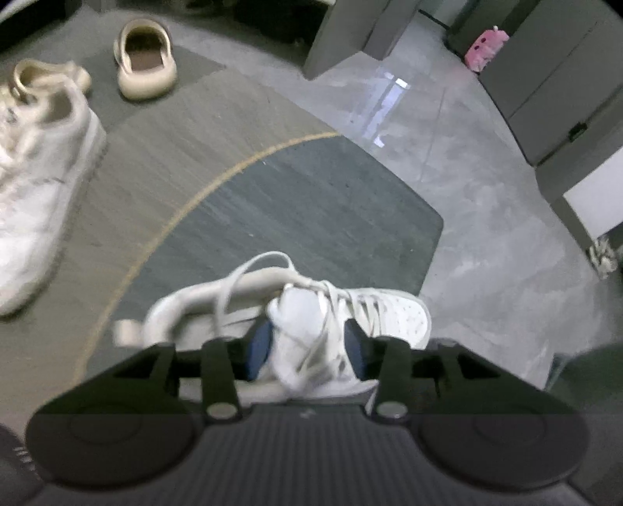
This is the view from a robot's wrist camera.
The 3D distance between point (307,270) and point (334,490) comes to 10.3 inches.
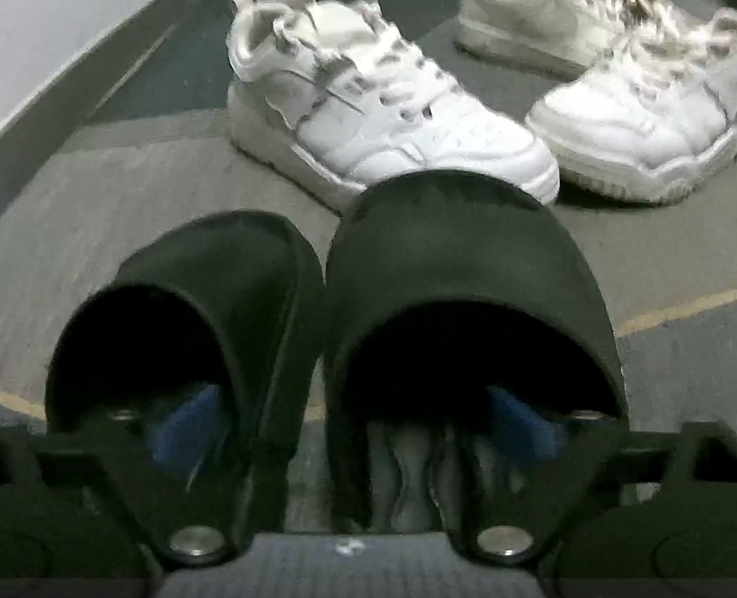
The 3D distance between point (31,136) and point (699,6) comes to 43.6 inches.
